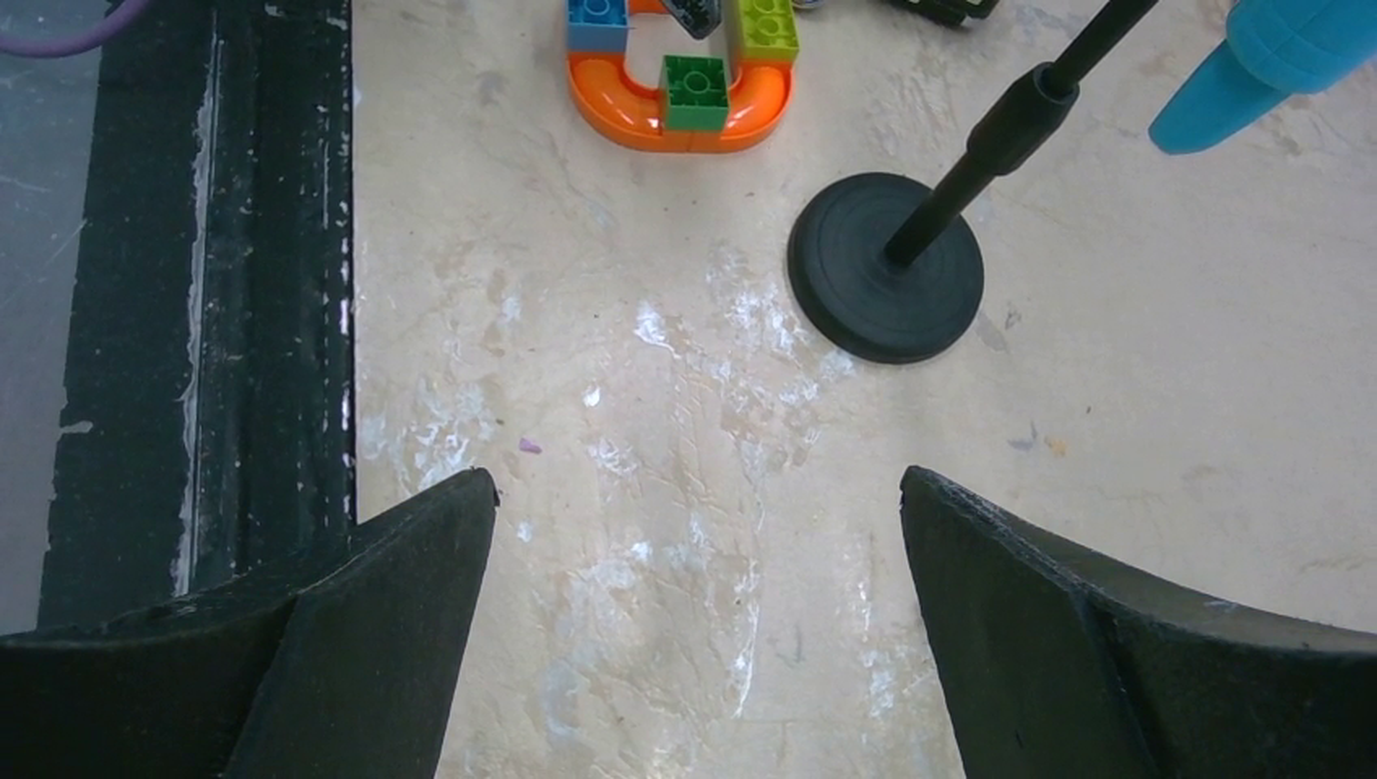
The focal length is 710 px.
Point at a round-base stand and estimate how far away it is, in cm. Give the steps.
Position in the image: (892, 309)
Endpoints: (810, 201), (958, 335)
Apparent size = √((958 - 810)² + (335 - 201)²) = 200 px
Actual size ≈ 10.7 cm
Depth = focal length × actual size / apparent size = 710 × 10.7 / 200 = 38.0 cm
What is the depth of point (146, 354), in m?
0.303
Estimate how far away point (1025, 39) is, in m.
0.461
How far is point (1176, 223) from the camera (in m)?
0.440
